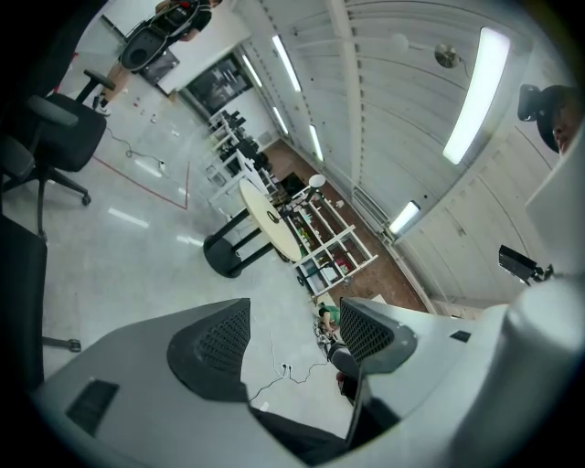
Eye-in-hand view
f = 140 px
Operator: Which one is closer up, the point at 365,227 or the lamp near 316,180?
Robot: lamp near 316,180
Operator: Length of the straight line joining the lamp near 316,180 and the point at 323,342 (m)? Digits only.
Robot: 2.52
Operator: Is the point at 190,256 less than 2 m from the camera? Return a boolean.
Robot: True
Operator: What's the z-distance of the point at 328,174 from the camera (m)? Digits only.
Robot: 4.94
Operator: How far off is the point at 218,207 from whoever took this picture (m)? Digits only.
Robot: 2.00
